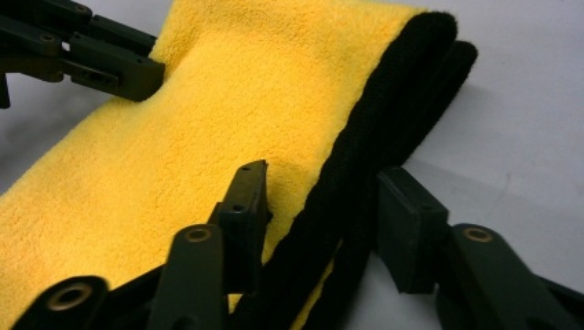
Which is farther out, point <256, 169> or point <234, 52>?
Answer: point <234, 52>
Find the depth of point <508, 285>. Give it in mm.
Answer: 51 millimetres
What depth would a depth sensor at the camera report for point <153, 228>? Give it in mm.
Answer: 108 millimetres
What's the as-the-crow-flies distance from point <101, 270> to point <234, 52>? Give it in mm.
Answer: 106 millimetres
